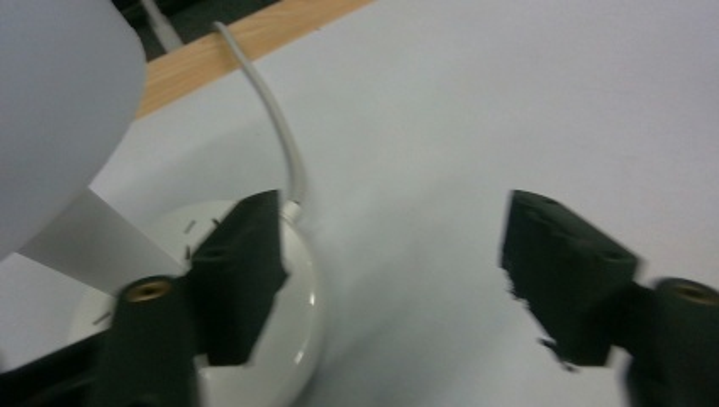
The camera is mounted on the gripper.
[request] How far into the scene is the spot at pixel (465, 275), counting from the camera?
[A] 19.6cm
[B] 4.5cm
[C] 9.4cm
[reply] A
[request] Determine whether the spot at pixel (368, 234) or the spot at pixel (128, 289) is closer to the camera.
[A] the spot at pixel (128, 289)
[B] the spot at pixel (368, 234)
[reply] A
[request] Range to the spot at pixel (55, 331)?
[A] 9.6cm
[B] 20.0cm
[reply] B
